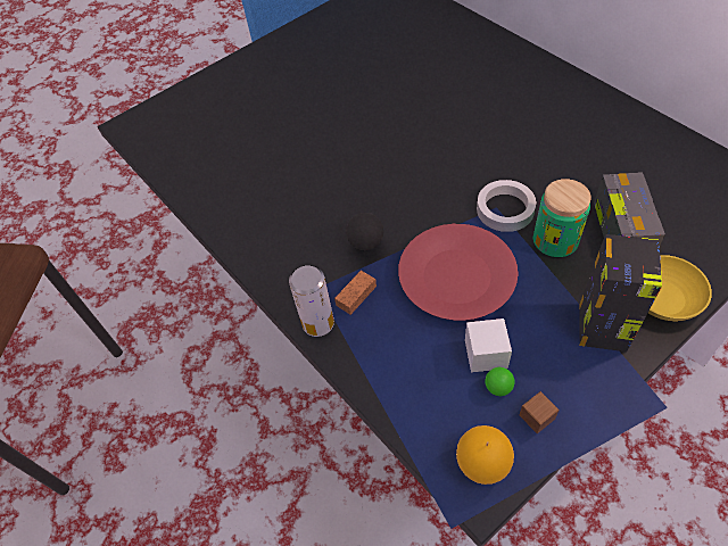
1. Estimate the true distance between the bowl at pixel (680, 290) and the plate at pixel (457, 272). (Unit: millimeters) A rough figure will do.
I get 359 mm.
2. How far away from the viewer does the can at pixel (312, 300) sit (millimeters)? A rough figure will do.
That's 948 mm.
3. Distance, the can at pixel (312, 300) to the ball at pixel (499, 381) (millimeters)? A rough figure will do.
Straight line: 299 mm.
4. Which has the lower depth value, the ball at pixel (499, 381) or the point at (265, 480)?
That would be the ball at pixel (499, 381).
